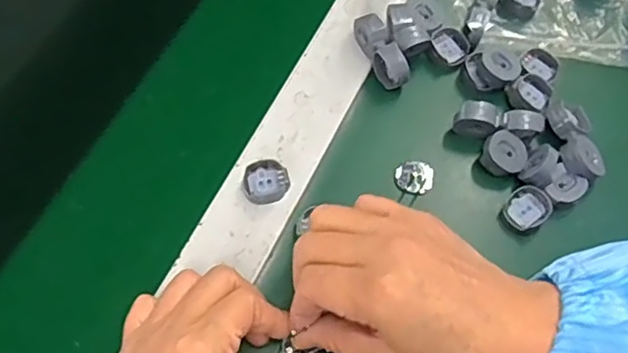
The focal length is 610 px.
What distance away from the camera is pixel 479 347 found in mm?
273

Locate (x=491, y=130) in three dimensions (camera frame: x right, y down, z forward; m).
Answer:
(0.115, -0.030, 0.395)

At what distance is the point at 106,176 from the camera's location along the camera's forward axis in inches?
16.27

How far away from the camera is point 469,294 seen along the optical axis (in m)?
0.282

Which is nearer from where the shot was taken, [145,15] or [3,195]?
[3,195]

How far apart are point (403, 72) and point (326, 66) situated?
0.182 feet

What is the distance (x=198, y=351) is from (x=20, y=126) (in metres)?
0.737

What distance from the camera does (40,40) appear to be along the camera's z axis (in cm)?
91.6

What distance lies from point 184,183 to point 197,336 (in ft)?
0.522

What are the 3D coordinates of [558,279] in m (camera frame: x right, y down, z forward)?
(0.122, 0.051, 0.305)

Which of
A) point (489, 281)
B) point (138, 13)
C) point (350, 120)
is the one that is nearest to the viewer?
point (489, 281)

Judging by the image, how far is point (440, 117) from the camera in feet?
1.385

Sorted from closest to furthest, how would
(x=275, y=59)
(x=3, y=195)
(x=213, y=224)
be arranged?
(x=213, y=224), (x=275, y=59), (x=3, y=195)

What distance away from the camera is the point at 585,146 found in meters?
0.390

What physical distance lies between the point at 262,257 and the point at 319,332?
6.8cm

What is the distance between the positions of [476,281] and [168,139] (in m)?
0.240

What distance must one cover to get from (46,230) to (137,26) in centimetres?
69.1

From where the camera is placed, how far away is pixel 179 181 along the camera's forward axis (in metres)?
0.425

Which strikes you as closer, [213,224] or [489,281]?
[489,281]

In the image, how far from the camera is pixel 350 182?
1.299ft

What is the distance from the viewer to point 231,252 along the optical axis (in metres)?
0.370

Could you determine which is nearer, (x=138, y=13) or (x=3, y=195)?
(x=3, y=195)

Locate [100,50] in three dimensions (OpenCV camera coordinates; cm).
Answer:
(-34.7, -20.4, 99.0)
